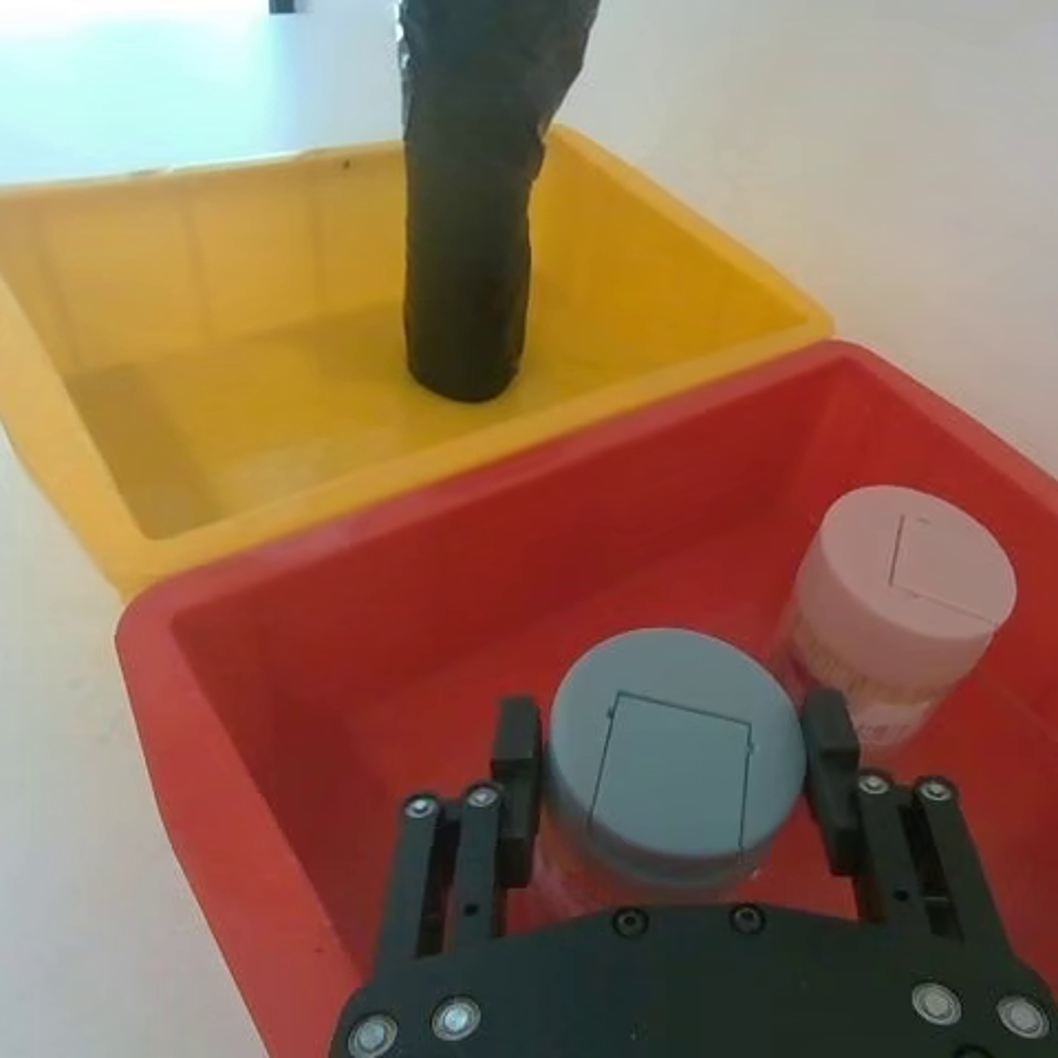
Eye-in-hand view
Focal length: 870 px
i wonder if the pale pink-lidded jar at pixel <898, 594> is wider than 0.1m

nope

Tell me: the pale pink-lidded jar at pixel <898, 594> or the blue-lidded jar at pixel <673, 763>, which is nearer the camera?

blue-lidded jar

